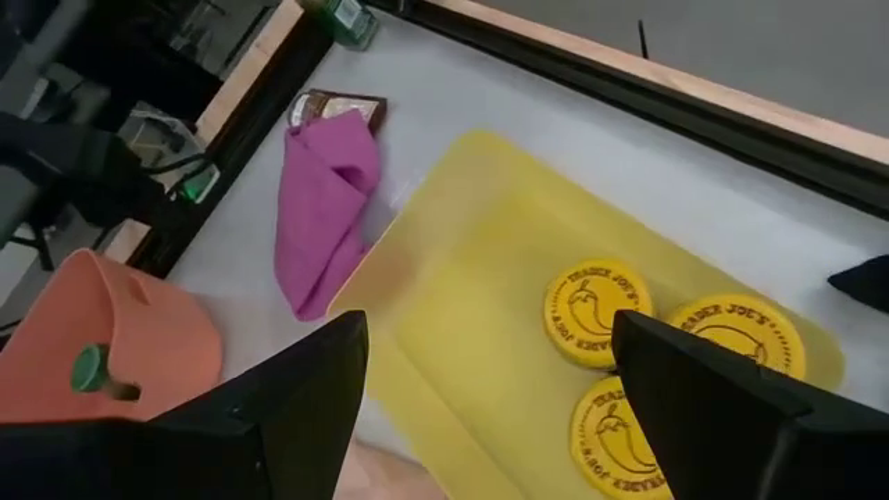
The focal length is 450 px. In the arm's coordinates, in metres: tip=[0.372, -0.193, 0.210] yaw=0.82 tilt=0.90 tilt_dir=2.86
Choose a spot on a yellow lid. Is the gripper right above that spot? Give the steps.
Yellow lid: at (597, 289)
Where the gripper would land: (597, 381)
Gap right in the image ~ 0.006 m
Gap up in the image ~ 0.039 m
Image right, in the arm's axes = (cos(yaw), sin(yaw)) = (cos(0.82), sin(0.82)) = (0.682, 0.731)
Image up, in the arm's axes = (-sin(yaw), cos(yaw)) = (-0.731, 0.682)
Move = gap right * image right + gap up * image up = 0.006 * (0.682, 0.731) + 0.039 * (-0.731, 0.682) = (-0.024, 0.031) m
Target = tip + move = (0.372, -0.193) + (-0.024, 0.031) = (0.348, -0.162) m
Length of the move = sqrt((-0.024)**2 + 0.031**2) = 0.039 m
Lined up (within 0.02 m)? 0.039 >= 0.02, so no
